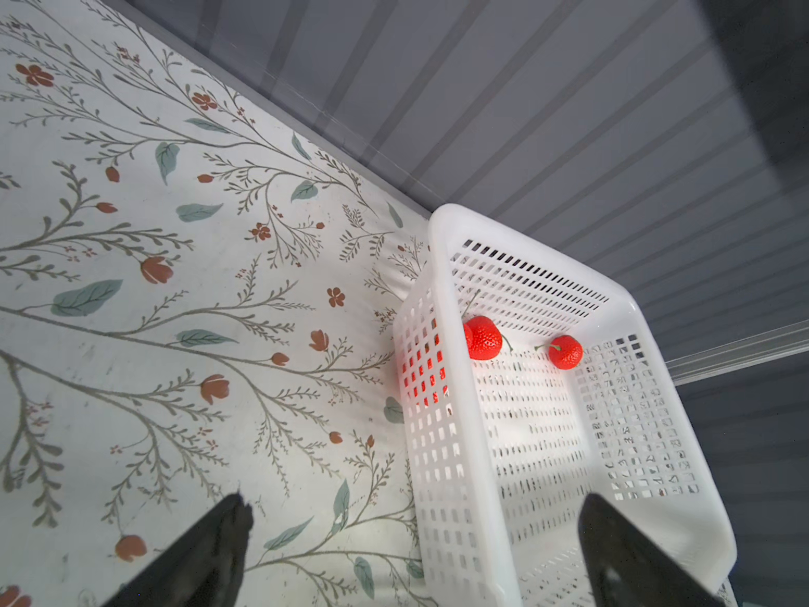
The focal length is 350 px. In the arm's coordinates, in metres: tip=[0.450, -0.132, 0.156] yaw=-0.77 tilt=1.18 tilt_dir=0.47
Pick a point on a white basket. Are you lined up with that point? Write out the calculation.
White basket: at (463, 433)
Going straight down, the gripper lands at: (252, 537)
Gap right in the picture ≈ 0.059 m
Gap up in the picture ≈ 0.038 m
Picture right, in the arm's axes = (cos(yaw), sin(yaw)) = (cos(-0.77), sin(-0.77)) = (0.718, -0.696)
Picture up, in the arm's axes = (-sin(yaw), cos(yaw)) = (0.696, 0.718)
Move = gap right * picture right + gap up * picture up = 0.059 * (0.718, -0.696) + 0.038 * (0.696, 0.718) = (0.069, -0.014) m
New position = tip + move = (0.450, -0.132) + (0.069, -0.014) = (0.519, -0.146) m
Distance to move = sqrt(0.069^2 + (-0.014)^2) = 0.070 m
Lined up (within 0.02 m)? 0.070 >= 0.02, so no
